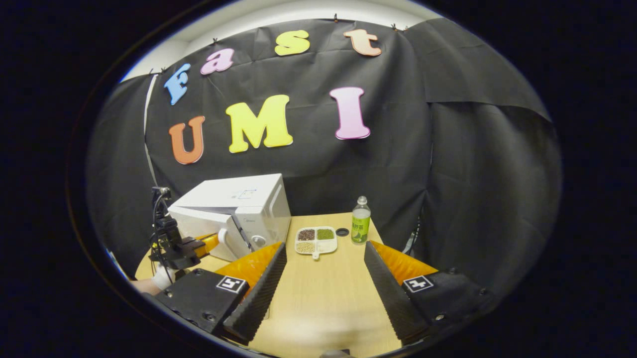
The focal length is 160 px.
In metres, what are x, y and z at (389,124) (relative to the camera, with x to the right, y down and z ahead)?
(0.344, -0.330, 0.697)

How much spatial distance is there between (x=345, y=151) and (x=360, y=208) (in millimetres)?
380

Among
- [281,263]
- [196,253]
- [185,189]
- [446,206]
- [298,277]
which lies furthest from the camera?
[185,189]

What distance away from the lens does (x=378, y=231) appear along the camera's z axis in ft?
3.139

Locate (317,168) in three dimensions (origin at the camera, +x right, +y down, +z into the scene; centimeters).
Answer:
(-1.9, -8.0, 80.4)

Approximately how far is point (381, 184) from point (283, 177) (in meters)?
0.524

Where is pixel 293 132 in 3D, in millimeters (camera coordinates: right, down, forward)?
(-133, -283, 742)

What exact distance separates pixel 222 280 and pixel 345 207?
85.1 cm

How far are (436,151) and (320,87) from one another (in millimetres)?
692

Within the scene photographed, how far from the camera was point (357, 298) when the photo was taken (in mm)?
321

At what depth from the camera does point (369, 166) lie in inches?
30.98

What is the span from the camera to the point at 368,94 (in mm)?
641

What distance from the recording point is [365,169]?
0.795 meters

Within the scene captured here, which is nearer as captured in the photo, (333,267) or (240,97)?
(333,267)

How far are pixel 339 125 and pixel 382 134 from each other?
22.3 centimetres

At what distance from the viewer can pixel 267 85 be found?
0.645 meters

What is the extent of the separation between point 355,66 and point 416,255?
143.8 centimetres

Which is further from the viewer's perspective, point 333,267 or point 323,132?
point 323,132

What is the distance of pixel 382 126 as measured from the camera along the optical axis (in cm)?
70.4

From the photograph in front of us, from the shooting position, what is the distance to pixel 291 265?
0.468 m

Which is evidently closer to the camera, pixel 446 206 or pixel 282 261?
pixel 282 261

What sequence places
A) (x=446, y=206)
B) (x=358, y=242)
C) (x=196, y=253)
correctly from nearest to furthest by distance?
(x=196, y=253)
(x=358, y=242)
(x=446, y=206)

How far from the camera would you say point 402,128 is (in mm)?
697
